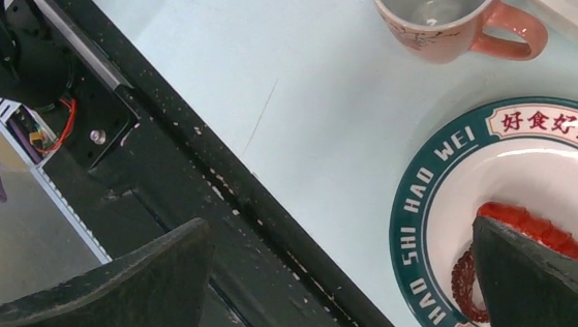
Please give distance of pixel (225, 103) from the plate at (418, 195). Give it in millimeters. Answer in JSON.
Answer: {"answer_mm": 191}
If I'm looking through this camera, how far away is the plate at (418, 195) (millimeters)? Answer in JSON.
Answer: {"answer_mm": 327}
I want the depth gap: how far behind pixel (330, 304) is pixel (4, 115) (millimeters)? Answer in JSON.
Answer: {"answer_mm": 136}
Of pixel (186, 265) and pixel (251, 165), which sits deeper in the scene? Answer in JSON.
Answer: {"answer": "pixel (251, 165)"}
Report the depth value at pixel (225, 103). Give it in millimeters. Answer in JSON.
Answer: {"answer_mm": 412}
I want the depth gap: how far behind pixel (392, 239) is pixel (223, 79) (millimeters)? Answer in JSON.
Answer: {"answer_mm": 92}
